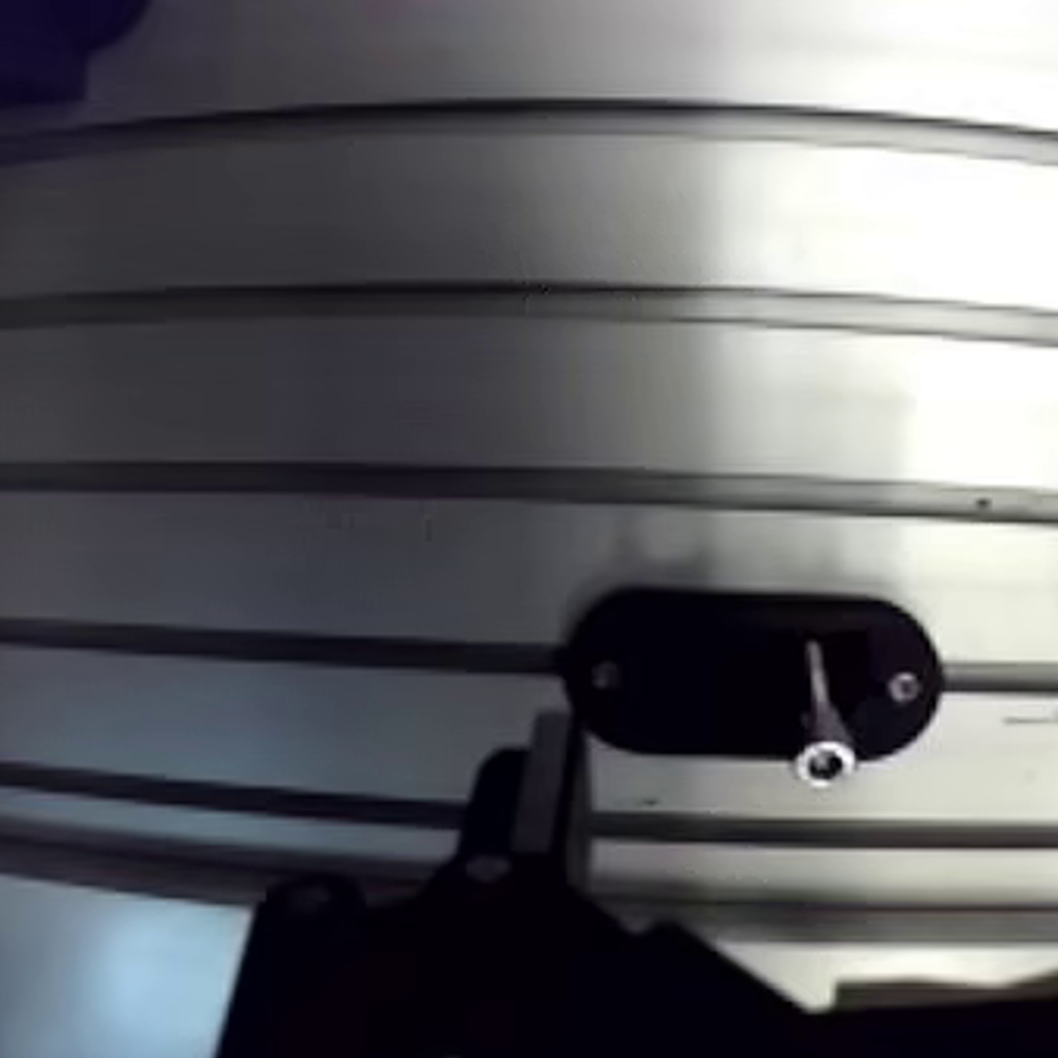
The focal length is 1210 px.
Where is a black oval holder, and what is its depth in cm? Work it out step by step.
Pixel: (746, 671)
Edges: (557, 669), (941, 695)
Size in the image = √((941 - 557)² + (695 - 669)²) = 385 px
Physical size ≈ 10.5 cm
Depth = focal length · physical size / size in the image = 1210 · 10.5 / 385 = 33.0 cm
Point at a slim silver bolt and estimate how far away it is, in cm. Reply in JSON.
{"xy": [818, 718], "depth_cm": 29.3}
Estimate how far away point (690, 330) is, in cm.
31.2
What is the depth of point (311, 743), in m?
0.345
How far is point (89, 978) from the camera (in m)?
0.359
